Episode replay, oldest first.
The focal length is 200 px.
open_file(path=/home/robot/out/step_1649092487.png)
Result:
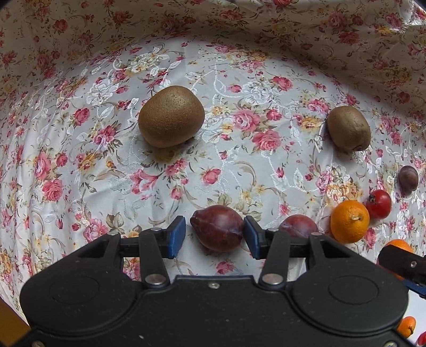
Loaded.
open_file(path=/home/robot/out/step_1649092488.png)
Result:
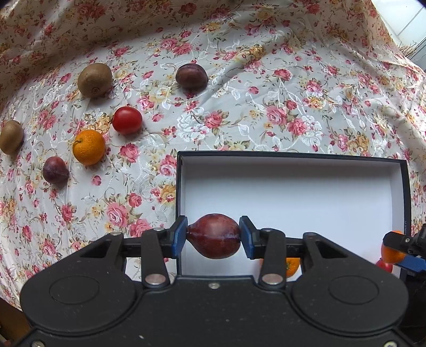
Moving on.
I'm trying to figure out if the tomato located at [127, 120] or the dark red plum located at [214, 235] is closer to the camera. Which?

The dark red plum.

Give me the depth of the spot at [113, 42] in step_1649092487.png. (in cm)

Around 22.9 cm.

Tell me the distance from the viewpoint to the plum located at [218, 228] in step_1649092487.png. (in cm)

Around 13.9 cm.

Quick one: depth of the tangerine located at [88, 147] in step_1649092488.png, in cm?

Around 19.0 cm.

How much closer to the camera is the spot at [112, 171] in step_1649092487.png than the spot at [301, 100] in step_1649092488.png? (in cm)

8.0 cm.

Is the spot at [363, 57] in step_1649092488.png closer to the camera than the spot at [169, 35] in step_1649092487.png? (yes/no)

No.

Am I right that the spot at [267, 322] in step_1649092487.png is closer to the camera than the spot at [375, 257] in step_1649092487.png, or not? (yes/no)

Yes.

